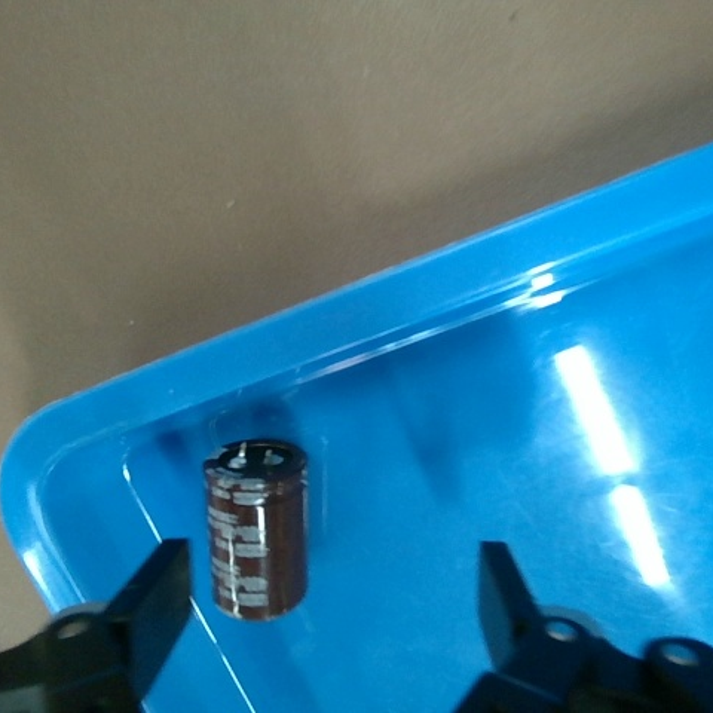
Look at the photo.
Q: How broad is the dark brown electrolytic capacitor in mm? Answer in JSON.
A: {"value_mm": 26}
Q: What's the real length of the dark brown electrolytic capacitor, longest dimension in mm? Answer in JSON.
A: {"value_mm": 48}
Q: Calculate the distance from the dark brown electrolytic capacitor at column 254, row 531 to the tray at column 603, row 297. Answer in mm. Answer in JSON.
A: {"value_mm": 110}
